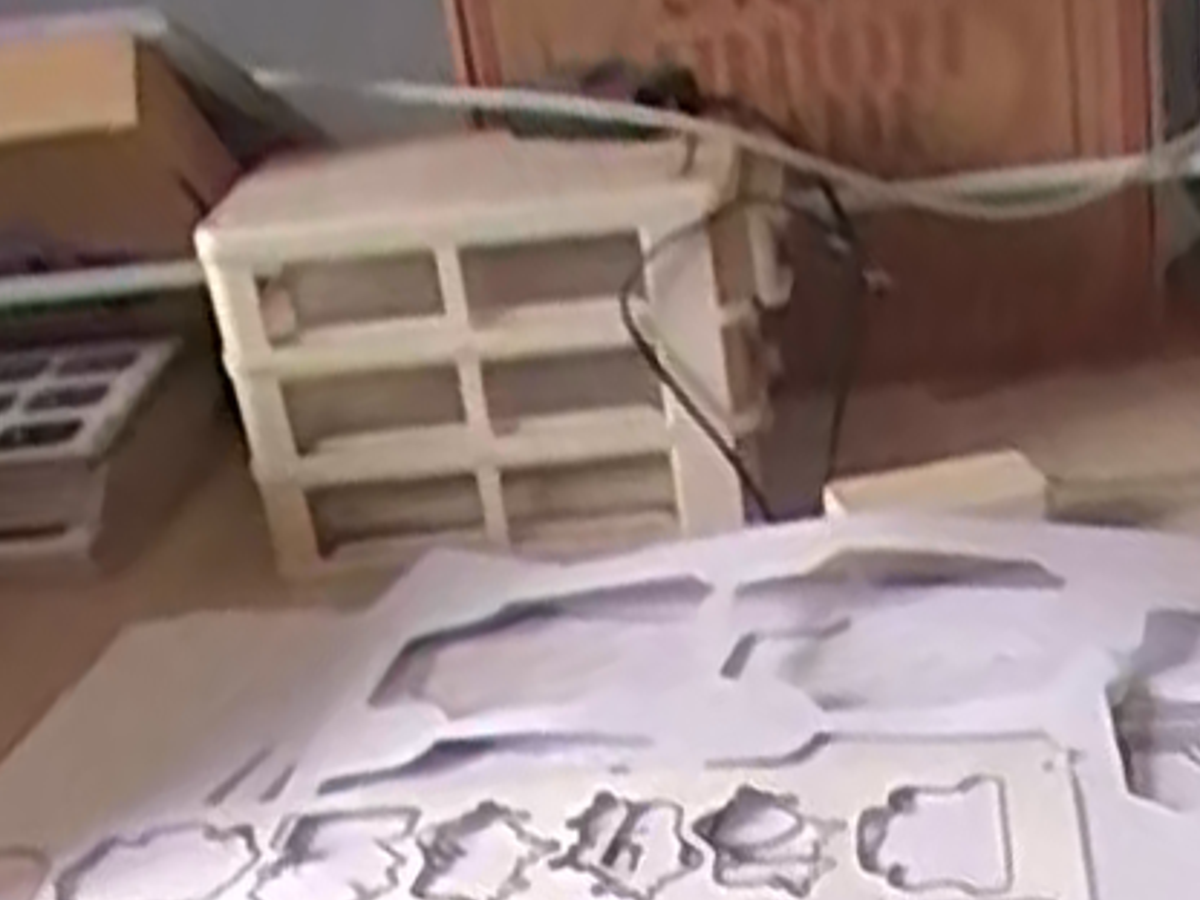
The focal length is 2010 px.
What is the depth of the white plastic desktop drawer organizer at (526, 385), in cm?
109.2
